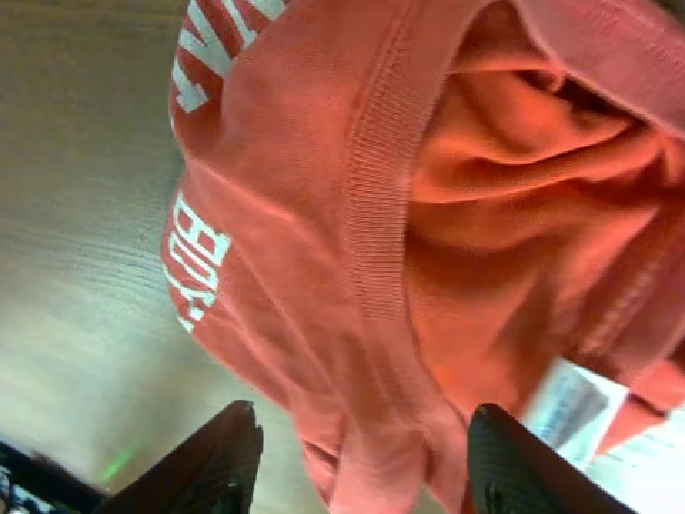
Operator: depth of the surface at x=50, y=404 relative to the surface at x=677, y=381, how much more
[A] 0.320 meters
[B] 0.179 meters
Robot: [A] 0.320 meters
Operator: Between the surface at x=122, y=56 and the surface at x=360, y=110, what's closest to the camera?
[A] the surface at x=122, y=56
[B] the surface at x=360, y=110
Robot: [B] the surface at x=360, y=110
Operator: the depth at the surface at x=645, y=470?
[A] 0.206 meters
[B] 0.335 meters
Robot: [A] 0.206 meters
